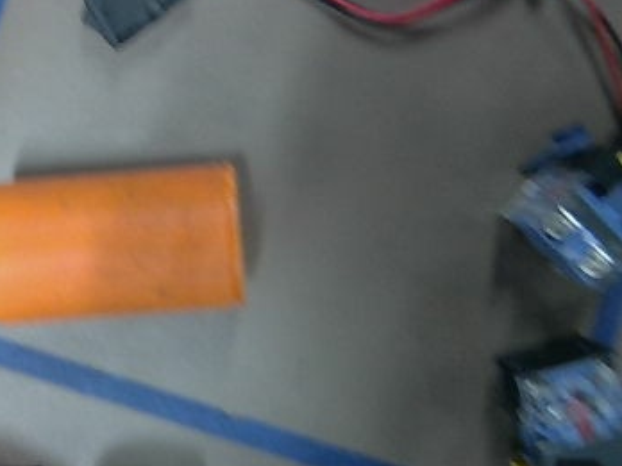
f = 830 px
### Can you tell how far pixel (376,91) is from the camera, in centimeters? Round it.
Approximately 29 cm.

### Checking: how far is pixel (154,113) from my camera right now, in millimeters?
It's about 285 mm away.

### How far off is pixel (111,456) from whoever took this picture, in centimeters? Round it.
30 cm.

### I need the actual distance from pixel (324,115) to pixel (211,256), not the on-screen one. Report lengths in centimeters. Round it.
Looks like 7 cm.

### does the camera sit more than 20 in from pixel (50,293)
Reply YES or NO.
NO.

